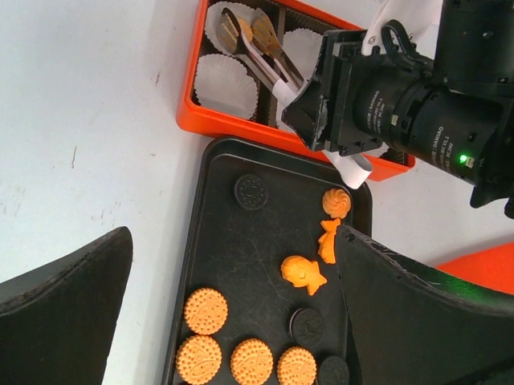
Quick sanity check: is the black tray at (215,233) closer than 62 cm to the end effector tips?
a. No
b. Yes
b
